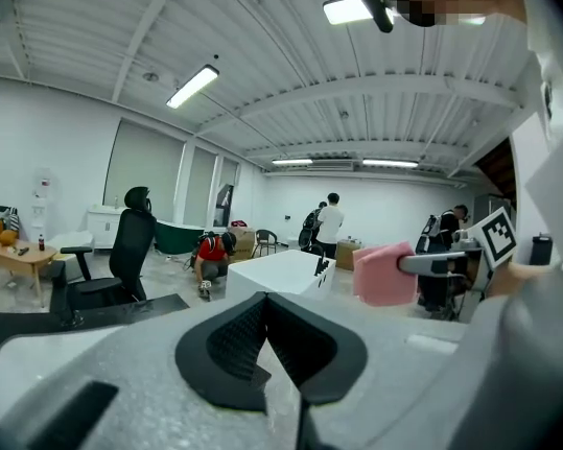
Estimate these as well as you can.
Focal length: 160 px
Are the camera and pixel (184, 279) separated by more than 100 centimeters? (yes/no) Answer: Yes.
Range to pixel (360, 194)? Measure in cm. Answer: 413 centimeters.
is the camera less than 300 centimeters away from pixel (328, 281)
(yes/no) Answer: Yes.
